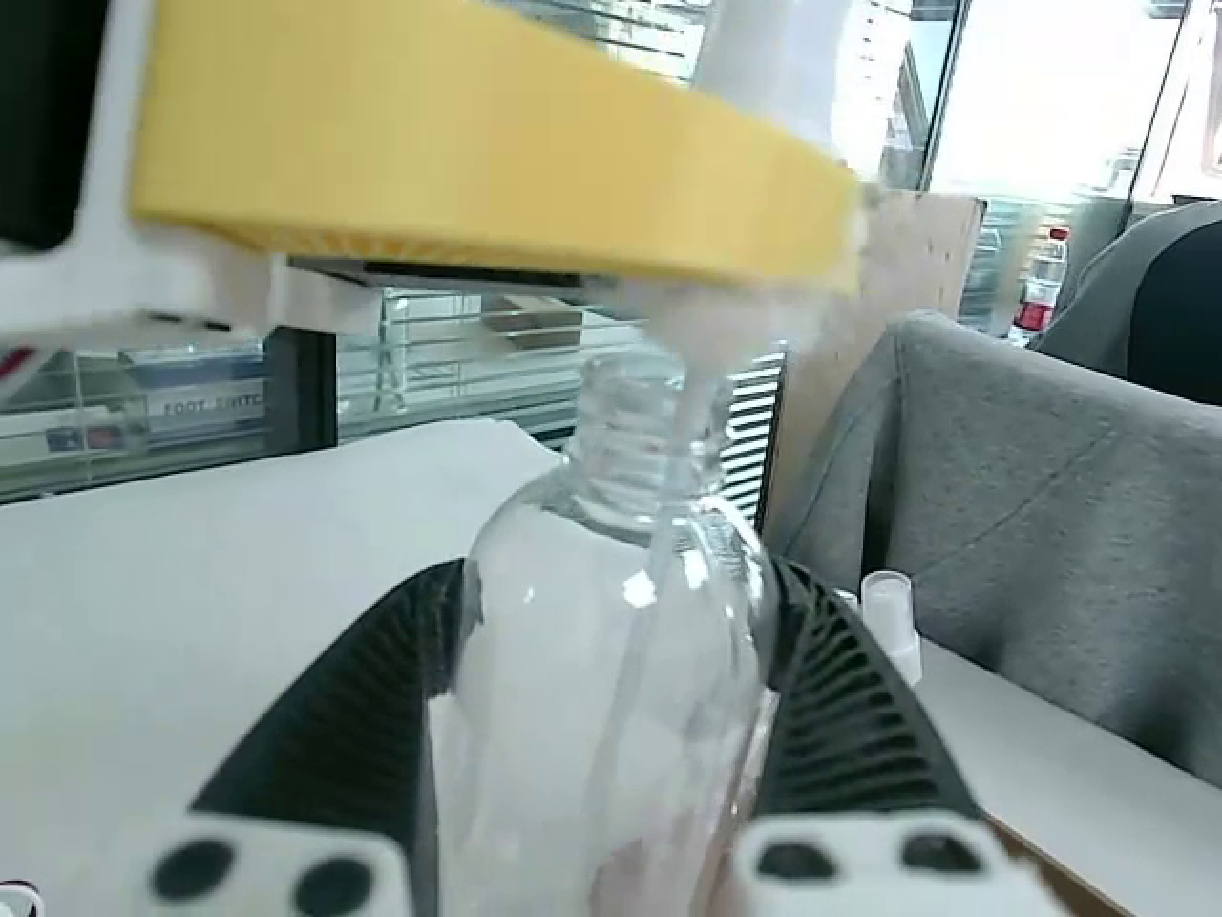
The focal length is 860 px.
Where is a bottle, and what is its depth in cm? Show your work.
Pixel: (566, 822)
Opposite edges: (465, 614), (762, 685)
Size in pixels = √((762 - 465)² + (685 - 614)²) = 305 px
Actual size ≈ 4.3 cm
Distance from the camera = focal length × actual size / size in pixels = 860 × 4.3 / 305 = 12.1 cm
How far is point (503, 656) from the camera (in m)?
0.116
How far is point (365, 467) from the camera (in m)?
0.779
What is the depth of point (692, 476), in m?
0.110
